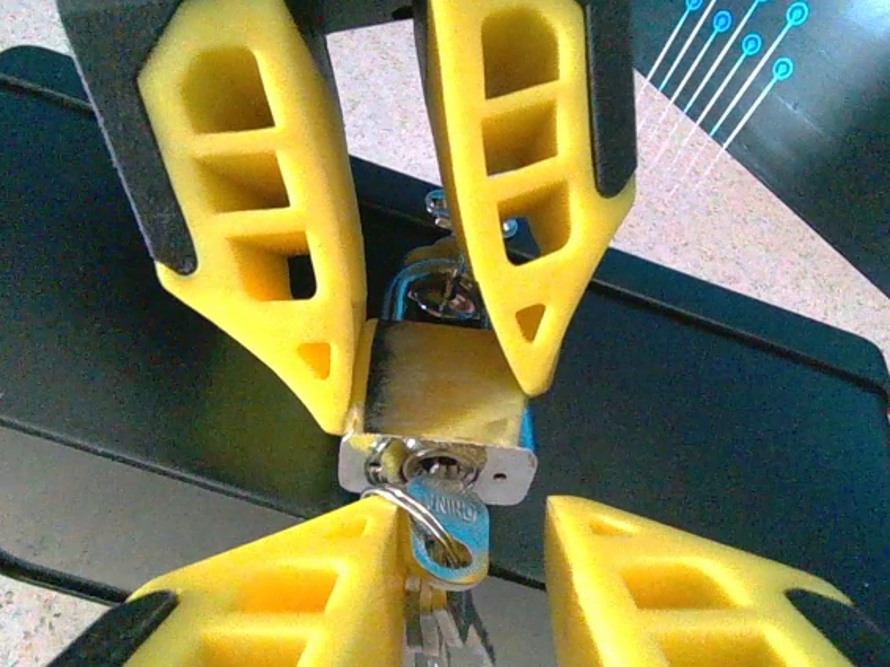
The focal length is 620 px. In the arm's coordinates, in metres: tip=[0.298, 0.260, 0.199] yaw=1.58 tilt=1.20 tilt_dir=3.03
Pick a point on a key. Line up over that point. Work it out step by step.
Key: pixel (444, 532)
Where the gripper would land: (476, 527)
Offset right in the picture ≈ -0.006 m
Offset up in the picture ≈ -0.002 m
Picture right, in the arm's axes = (cos(yaw), sin(yaw)) = (cos(1.58), sin(1.58)) = (-0.009, 1.000)
Picture up, in the arm's axes = (-sin(yaw), cos(yaw)) = (-1.000, -0.009)
Move = offset right × picture right + offset up × picture up = -0.006 × (-0.009, 1.000) + (-0.002) × (-1.000, -0.009) = (0.002, -0.006) m
Goal = tip + move = (0.298, 0.260) + (0.002, -0.006) = (0.300, 0.254) m
Distance to move = √(0.002² + (-0.006)²) = 0.006 m
Lined up before moving (within 0.02 m)? 0.006 < 0.02, so yes
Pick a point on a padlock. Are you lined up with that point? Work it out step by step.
Padlock: pixel (434, 387)
Where the gripper would land: (476, 527)
Offset right in the picture ≈ -0.009 m
Offset up in the picture ≈ 0.019 m
Picture right, in the arm's axes = (cos(yaw), sin(yaw)) = (cos(1.58), sin(1.58)) = (-0.009, 1.000)
Picture up, in the arm's axes = (-sin(yaw), cos(yaw)) = (-1.000, -0.009)
Move = offset right × picture right + offset up × picture up = -0.009 × (-0.009, 1.000) + 0.019 × (-1.000, -0.009) = (-0.019, -0.009) m
Goal = tip + move = (0.298, 0.260) + (-0.019, -0.009) = (0.279, 0.251) m
Distance to move = √((-0.019)² + (-0.009)²) = 0.021 m
Lined up (within 0.02 m)? 0.021 ≥ 0.02, so no
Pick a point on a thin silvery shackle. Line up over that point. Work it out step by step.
Thin silvery shackle: pixel (415, 287)
Where the gripper would land: (476, 527)
Offset right in the picture ≈ -0.013 m
Offset up in the picture ≈ 0.045 m
Picture right, in the arm's axes = (cos(yaw), sin(yaw)) = (cos(1.58), sin(1.58)) = (-0.009, 1.000)
Picture up, in the arm's axes = (-sin(yaw), cos(yaw)) = (-1.000, -0.009)
Move = offset right × picture right + offset up × picture up = -0.013 × (-0.009, 1.000) + 0.045 × (-1.000, -0.009) = (-0.045, -0.013) m
Goal = tip + move = (0.298, 0.260) + (-0.045, -0.013) = (0.253, 0.247) m
Distance to move = √((-0.045)² + (-0.013)²) = 0.047 m
Lined up before moving (within 0.02 m)? 0.047 ≥ 0.02, so no
